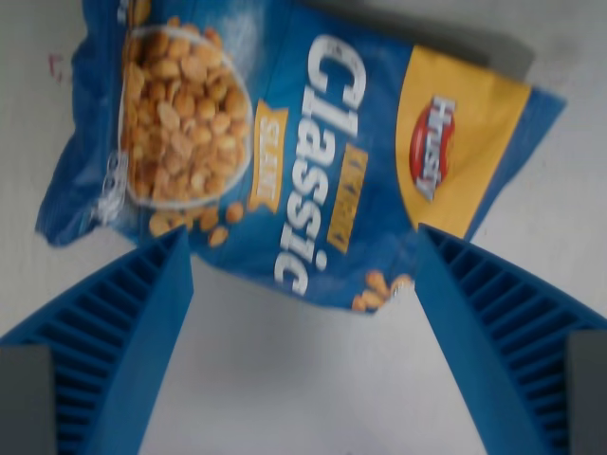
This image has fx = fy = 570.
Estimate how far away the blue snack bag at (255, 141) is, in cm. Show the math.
Real span ≈ 19.7 cm
Edge pixels: (73, 100), (495, 196)
Span in pixels = √((495 − 73)² + (196 − 100)²) = 433 px
Distance = focal length × real span ÷ span in pixels = 570 × 19.7 ÷ 433 = 25.9 cm
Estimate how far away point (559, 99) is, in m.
0.257
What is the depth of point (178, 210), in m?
0.303
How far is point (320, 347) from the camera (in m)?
0.344
